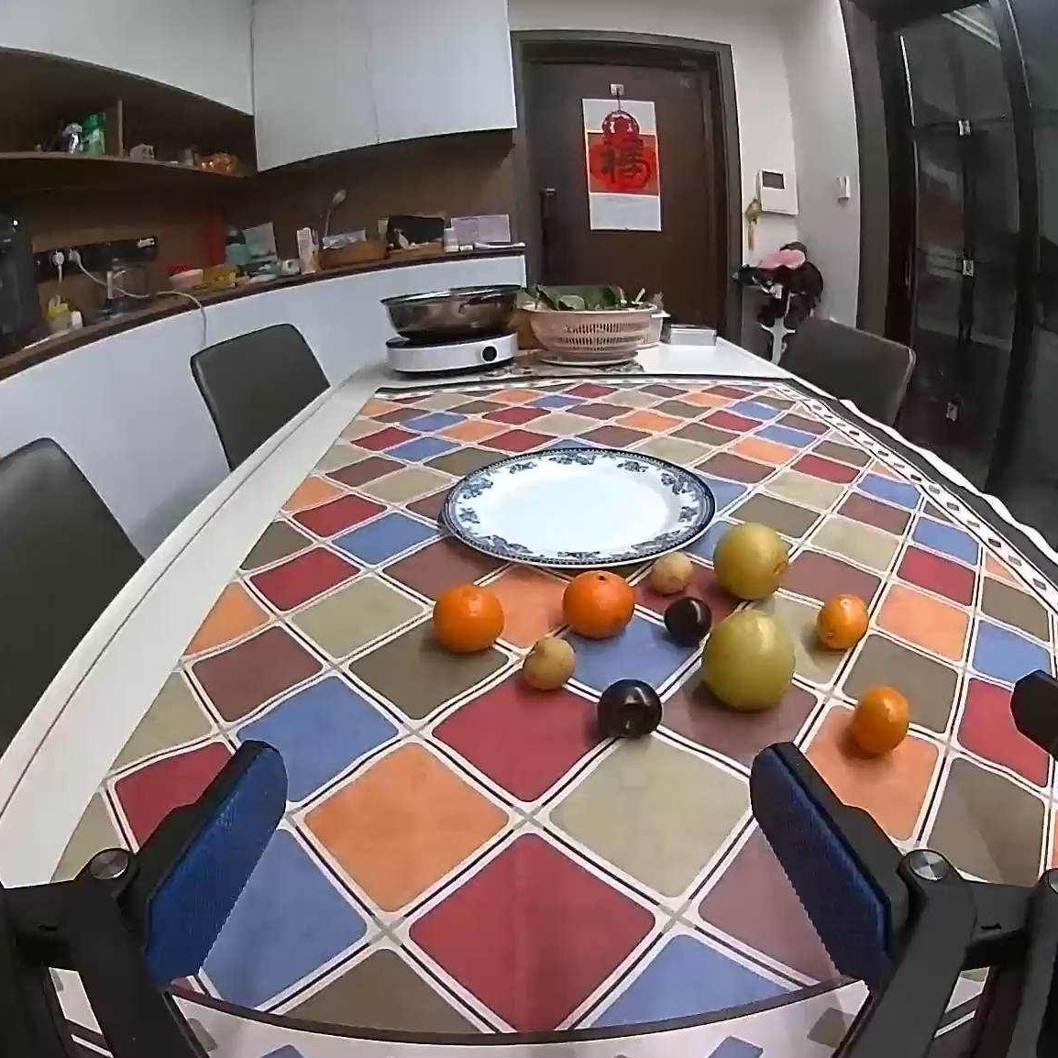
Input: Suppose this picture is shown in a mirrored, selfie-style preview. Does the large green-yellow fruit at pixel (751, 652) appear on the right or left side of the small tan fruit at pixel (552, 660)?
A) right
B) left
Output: B
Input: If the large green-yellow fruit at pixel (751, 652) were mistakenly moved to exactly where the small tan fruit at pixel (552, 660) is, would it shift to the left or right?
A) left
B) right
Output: A
